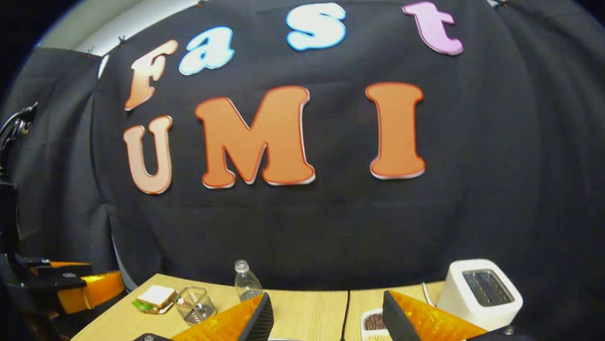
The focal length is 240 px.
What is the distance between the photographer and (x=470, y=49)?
422 mm

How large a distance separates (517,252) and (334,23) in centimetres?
95.4

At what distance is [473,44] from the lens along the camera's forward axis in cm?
41.8

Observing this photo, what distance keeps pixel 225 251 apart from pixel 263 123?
0.42 meters

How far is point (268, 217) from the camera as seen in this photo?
57.6 cm

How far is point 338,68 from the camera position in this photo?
1.632 ft

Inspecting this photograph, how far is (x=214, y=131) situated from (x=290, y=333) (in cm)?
56.9

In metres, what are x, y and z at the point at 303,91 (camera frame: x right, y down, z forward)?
(-0.002, -0.210, 0.514)

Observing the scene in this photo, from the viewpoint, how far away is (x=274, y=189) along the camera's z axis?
56.2 cm

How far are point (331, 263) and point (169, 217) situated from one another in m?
0.52

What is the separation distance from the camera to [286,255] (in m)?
0.59

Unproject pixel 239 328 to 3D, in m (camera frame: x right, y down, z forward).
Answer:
(-0.035, 0.088, 0.087)

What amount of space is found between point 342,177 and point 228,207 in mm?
312

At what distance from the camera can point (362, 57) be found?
48.6 centimetres

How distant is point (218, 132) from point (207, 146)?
0.167ft

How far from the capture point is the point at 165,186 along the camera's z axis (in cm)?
61.6

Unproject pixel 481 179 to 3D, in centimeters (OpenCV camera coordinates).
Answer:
(44.8, 1.3, 45.7)

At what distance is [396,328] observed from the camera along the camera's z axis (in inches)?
3.71
